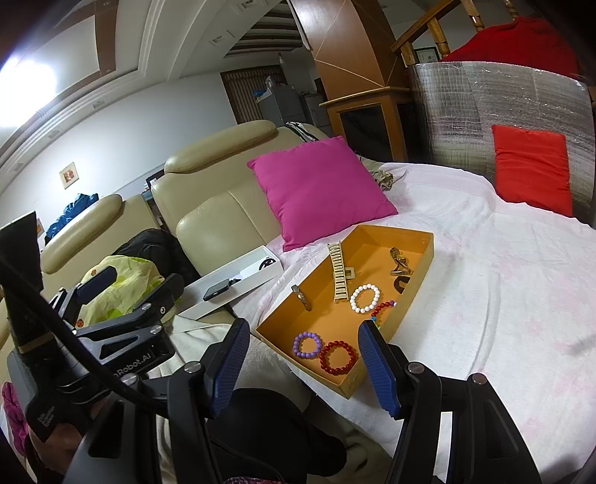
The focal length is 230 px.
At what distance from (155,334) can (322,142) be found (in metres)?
0.836

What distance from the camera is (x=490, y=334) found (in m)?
0.267

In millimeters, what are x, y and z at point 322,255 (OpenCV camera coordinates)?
(56, -17, 626)

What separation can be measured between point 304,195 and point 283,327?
15.82 inches

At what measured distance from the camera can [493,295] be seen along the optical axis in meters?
0.320

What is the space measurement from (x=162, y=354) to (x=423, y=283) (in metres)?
0.450

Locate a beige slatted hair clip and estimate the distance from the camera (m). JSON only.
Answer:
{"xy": [339, 272], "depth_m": 0.475}

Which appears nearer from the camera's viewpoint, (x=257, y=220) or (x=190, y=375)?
(x=190, y=375)

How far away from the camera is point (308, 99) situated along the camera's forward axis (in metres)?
3.959

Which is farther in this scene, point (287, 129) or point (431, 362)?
point (287, 129)

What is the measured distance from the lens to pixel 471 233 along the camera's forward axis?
48.1 cm

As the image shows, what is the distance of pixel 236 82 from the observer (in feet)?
11.355

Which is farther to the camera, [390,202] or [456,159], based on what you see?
[456,159]

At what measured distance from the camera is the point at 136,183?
2987 mm

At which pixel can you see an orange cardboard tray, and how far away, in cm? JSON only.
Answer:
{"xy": [287, 317], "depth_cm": 44.6}

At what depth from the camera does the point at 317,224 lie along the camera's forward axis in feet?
2.222

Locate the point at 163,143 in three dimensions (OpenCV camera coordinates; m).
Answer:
(-2.435, -2.078, 3.078)

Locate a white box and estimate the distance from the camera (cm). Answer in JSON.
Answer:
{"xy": [238, 279], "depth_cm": 62.9}

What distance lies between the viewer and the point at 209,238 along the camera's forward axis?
713 mm

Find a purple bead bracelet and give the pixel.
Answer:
[307,345]

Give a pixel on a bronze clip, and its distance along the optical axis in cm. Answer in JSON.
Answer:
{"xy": [400, 263], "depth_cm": 46.8}

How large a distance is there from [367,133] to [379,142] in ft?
0.262

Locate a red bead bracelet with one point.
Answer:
[338,357]
